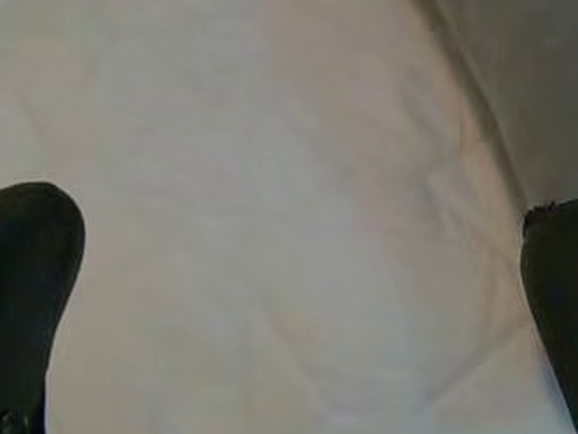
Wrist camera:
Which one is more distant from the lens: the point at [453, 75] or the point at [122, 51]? point at [122, 51]
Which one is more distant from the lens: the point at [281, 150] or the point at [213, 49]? point at [213, 49]
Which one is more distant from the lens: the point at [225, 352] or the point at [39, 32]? point at [39, 32]
